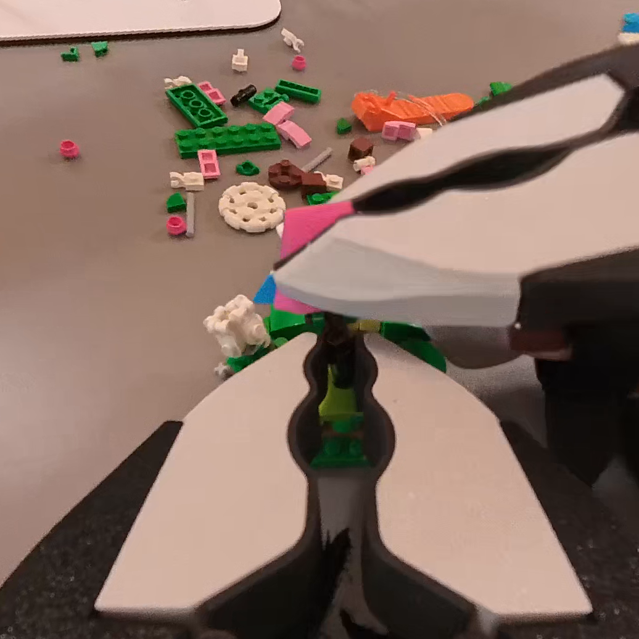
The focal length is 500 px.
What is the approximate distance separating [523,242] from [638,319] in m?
0.030

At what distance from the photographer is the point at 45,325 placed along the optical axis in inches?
7.18

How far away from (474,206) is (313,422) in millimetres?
56

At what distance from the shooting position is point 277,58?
30.6cm

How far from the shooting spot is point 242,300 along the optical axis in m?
0.142

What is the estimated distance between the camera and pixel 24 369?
0.171m

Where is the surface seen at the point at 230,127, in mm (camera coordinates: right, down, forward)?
(-42, -90, 254)

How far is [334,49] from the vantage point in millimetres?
319

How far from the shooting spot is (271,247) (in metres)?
0.217

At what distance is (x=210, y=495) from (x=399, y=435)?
3.5cm

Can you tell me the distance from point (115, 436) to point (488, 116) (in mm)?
144

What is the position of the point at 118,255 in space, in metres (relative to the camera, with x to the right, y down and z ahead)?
(-0.080, -0.024, 0.205)

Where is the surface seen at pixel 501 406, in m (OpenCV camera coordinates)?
(0.069, 0.034, 0.183)

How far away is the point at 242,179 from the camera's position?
0.790ft

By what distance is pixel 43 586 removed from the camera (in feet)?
0.209

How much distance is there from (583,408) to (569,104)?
78mm

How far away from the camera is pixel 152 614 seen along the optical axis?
6.0 centimetres
